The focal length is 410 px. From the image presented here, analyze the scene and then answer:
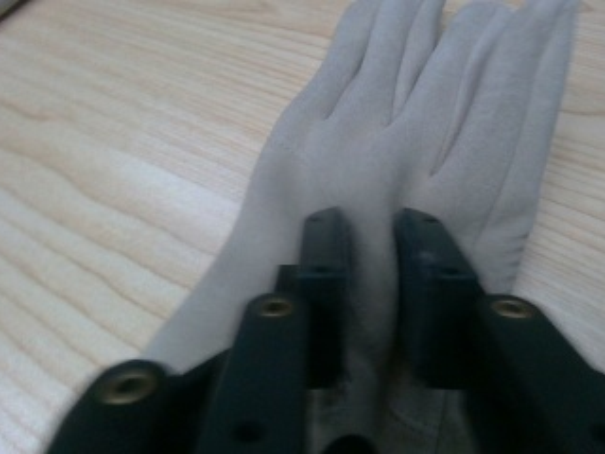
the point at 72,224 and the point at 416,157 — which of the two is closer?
the point at 416,157

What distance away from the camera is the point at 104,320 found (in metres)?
0.113

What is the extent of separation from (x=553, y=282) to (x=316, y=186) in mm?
71

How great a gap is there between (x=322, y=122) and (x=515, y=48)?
6.9cm

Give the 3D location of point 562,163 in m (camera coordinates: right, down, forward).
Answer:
(0.087, -0.021, 0.131)

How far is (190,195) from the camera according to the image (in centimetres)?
13.3

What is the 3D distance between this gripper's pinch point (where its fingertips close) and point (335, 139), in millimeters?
31

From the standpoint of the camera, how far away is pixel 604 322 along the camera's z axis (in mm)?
104

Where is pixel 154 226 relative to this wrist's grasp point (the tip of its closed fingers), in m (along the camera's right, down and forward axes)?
(-0.061, -0.007, 0.016)

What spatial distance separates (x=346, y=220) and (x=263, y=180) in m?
0.025

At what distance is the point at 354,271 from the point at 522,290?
0.139ft

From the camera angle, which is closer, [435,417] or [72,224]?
[435,417]

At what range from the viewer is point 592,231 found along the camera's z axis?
0.118 metres

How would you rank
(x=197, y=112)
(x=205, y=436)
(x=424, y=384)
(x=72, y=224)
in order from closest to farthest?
(x=205, y=436), (x=424, y=384), (x=72, y=224), (x=197, y=112)

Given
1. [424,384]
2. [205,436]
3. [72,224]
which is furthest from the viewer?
[72,224]

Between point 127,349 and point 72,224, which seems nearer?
point 127,349

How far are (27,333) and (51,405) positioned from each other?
2.2 cm

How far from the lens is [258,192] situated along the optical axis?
105 millimetres

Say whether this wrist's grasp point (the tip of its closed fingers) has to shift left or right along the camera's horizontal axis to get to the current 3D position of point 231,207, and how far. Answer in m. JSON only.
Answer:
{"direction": "left", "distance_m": 0.038}

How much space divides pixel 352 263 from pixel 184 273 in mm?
52

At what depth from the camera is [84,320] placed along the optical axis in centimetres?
11.4

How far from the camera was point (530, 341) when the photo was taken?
0.058 meters

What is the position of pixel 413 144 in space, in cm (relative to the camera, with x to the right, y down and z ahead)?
(2.9, -2.2, 10.7)

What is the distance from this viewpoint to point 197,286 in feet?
0.353

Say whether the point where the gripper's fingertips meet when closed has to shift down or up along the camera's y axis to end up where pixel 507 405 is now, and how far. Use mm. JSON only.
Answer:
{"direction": "down", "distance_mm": 17}

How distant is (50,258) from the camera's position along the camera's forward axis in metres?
0.124

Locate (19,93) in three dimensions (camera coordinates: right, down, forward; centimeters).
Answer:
(-10.8, -5.1, 16.3)
